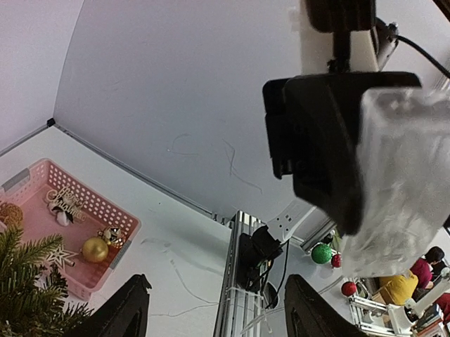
- If this photo were placed immediately to the right of another photo, would the gold ball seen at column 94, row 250 be closer to the join than to this photo's outer edge?
A: yes B: no
- A
- Would a small move of the gripper to the camera's left take it farther from the tree?
A: yes B: no
- B
- If I flick the gold ball sideways toward whichever left-or-right border of the image is closest, does it go right or left?
A: left B: right
- A
